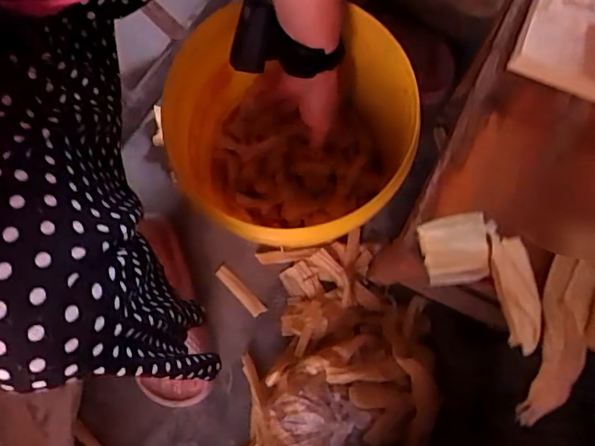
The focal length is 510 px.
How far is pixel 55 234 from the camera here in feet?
0.887

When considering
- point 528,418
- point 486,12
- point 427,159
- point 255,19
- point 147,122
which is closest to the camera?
point 528,418

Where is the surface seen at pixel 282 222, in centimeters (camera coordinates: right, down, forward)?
(-1.9, -0.1, 66.7)

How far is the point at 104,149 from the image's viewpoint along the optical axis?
0.426 metres

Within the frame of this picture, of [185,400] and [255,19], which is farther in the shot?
[185,400]

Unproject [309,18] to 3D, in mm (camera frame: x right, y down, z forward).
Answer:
(11, -178, 443)

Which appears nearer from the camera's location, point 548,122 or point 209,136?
point 548,122

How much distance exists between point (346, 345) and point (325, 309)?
63 mm

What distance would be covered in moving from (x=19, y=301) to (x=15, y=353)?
0.027 m

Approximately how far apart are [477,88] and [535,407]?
0.621ft

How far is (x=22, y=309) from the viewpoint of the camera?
0.249m

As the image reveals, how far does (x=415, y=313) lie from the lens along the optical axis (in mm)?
690

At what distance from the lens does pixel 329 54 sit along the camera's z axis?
19.71 inches

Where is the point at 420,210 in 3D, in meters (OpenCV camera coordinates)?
(0.071, -0.007, 0.294)

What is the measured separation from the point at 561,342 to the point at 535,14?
0.187m

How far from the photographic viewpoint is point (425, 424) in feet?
2.022

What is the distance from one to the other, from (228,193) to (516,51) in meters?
0.424

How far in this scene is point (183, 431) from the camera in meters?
0.680

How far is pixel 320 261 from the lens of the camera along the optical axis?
0.701 m

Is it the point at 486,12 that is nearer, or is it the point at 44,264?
the point at 44,264

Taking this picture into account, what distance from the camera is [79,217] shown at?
29.1 cm

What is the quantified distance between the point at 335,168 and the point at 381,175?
0.198 feet

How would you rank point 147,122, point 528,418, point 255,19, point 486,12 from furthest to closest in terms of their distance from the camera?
point 147,122 → point 486,12 → point 255,19 → point 528,418
